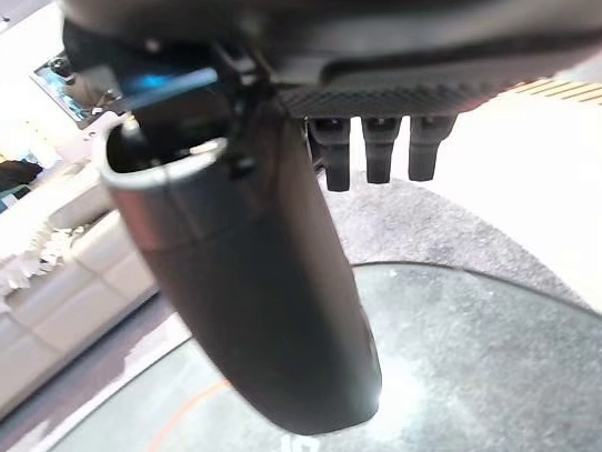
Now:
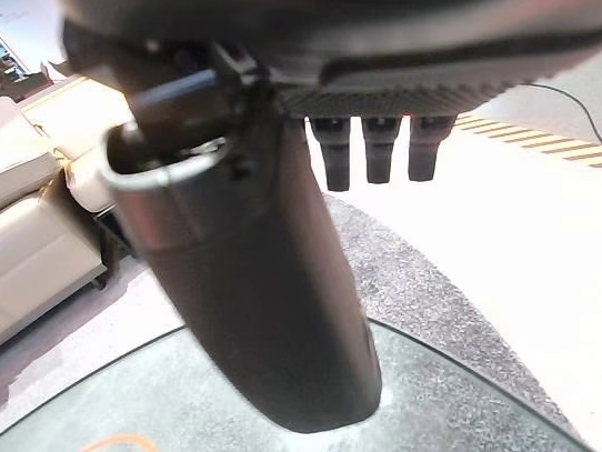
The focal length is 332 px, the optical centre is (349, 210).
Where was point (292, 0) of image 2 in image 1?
on the gripper
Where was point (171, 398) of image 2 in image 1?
hidden
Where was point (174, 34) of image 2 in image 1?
on the gripper
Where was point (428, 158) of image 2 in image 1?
on the gripper
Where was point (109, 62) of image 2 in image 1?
on the gripper
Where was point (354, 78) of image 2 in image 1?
on the gripper
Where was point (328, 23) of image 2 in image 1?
on the gripper
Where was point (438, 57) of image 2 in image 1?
on the gripper
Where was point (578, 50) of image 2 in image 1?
on the gripper
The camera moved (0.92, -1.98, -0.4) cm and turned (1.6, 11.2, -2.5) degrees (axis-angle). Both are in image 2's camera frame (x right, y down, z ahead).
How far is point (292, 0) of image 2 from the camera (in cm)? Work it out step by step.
Match in image 1: it moves with the camera, so can't triangulate
Estimated depth: about 4.4 cm
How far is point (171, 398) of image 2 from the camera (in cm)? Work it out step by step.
Match in image 1: hidden, so can't triangulate
Estimated depth: about 56.1 cm
